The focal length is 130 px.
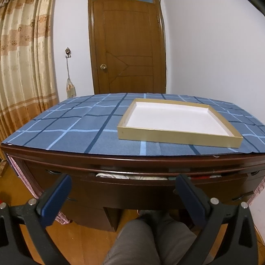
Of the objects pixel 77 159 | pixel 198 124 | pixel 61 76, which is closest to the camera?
pixel 77 159

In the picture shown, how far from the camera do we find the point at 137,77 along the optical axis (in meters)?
1.430

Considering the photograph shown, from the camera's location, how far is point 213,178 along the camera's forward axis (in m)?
0.249

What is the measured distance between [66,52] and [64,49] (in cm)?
6.2

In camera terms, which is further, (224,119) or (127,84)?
(127,84)

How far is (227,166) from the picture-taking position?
0.236 meters

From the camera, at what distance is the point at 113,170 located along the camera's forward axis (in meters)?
0.263

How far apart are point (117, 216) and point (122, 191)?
583 mm

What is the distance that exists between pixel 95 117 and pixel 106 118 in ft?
0.137

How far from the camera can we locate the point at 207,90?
0.927 metres

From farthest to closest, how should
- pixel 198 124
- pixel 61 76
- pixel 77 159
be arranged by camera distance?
pixel 61 76, pixel 198 124, pixel 77 159

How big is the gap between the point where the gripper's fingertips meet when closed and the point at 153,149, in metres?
0.123

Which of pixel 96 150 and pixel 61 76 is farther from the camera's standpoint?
pixel 61 76

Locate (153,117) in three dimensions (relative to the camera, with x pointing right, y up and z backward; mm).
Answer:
(67, 46, -390)

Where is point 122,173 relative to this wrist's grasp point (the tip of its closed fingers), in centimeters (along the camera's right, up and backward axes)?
(-1.2, -4.7, -13.3)

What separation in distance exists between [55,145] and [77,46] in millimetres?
1365

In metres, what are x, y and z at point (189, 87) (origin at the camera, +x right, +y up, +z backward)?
(0.617, 0.487, -1.186)

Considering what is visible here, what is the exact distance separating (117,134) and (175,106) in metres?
0.288

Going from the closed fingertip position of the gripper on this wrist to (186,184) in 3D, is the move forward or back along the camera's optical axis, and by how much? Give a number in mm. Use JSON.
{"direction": "back", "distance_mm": 41}

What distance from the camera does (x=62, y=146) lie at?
25.3 cm

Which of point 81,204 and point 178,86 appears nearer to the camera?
point 81,204

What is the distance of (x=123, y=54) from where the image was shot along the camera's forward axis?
1.249 meters

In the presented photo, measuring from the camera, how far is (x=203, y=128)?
327 millimetres

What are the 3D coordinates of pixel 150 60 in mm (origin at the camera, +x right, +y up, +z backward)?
(227, 884, -1347)

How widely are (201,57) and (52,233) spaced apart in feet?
6.373

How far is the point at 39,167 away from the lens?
36.1cm

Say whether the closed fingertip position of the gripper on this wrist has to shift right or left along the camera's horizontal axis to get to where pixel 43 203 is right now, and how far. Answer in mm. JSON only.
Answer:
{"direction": "left", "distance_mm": 46}
